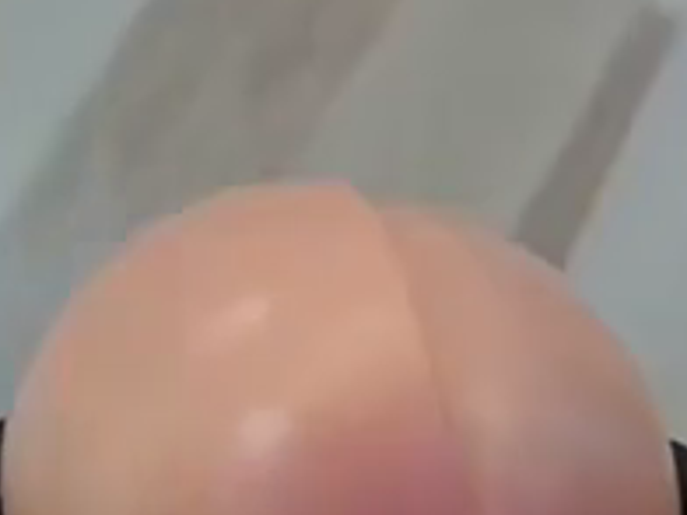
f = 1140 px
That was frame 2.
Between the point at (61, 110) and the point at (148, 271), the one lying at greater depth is the point at (61, 110).
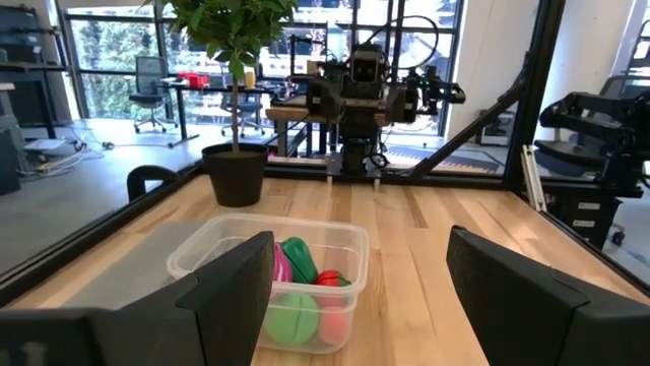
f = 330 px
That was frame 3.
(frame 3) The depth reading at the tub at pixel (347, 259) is thirty-six centimetres.
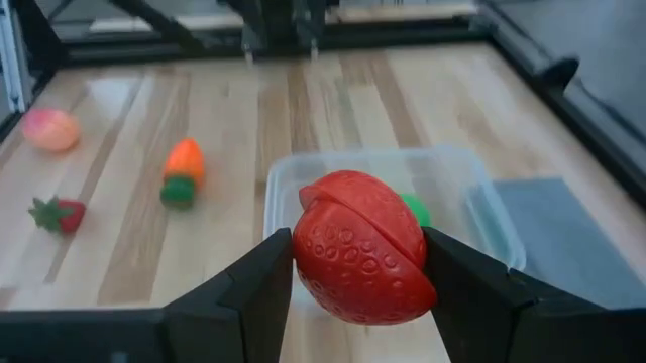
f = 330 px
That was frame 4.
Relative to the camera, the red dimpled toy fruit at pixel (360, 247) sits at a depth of nine centimetres.
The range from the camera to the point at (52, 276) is thirty centimetres.
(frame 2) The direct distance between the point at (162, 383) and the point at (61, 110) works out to seventeen centimetres.
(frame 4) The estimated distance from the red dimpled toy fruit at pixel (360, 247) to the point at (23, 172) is forty-six centimetres.
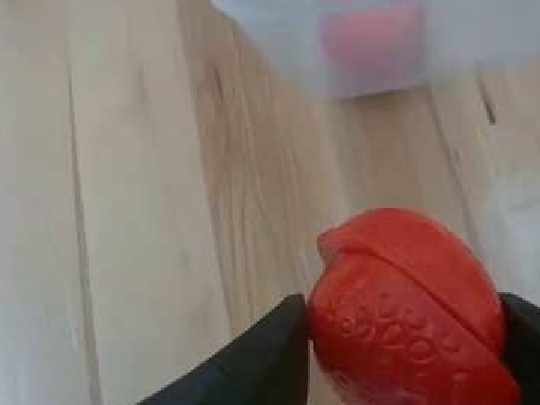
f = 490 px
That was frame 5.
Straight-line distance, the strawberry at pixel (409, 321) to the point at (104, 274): twelve centimetres.
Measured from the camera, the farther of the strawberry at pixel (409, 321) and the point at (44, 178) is the point at (44, 178).
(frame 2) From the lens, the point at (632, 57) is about twenty-three centimetres away.
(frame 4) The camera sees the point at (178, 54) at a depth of fifty-three centimetres.
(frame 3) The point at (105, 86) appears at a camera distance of four hundred thirty-two centimetres.
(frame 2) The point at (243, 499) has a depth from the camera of seven centimetres.
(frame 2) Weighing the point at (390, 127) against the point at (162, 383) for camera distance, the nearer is the point at (162, 383).
